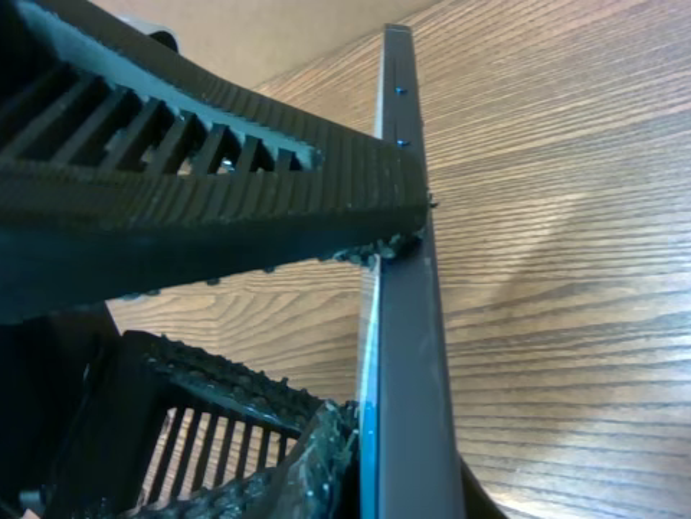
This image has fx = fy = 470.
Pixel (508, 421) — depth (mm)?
265 mm.
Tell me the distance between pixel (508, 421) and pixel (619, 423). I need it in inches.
2.4 in.
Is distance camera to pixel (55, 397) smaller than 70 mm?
No.
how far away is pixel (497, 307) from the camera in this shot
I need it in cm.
28.8 cm.
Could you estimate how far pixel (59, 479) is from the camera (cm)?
11.4 cm.
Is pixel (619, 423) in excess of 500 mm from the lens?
No.
